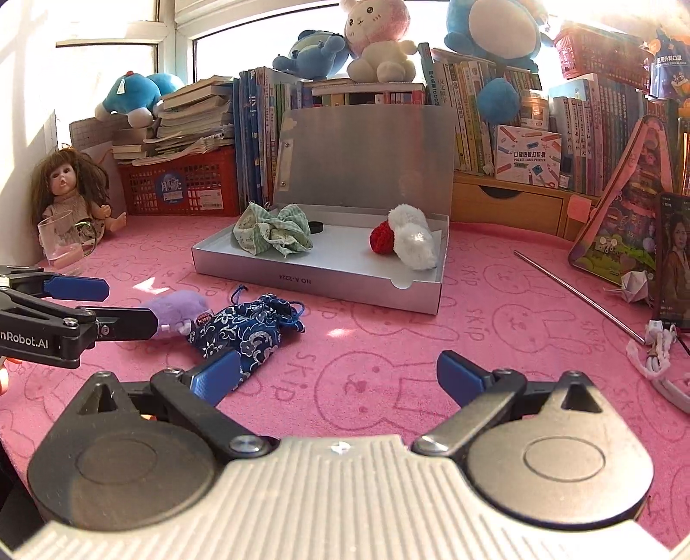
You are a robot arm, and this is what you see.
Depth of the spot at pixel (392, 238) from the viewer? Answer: ~40.6 cm
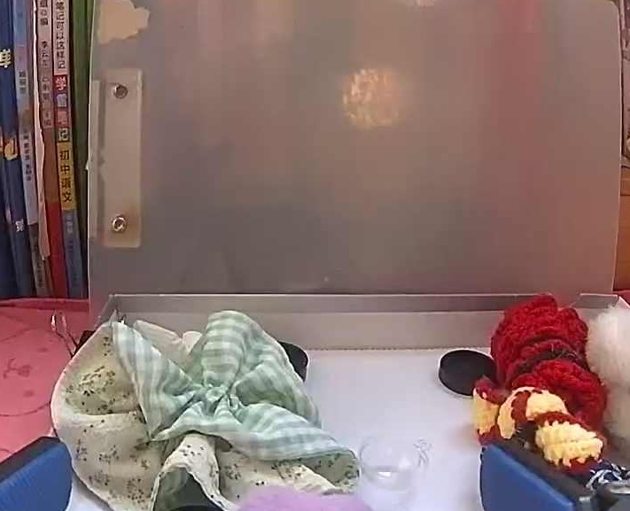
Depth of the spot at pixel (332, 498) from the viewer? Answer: ~21.6 cm
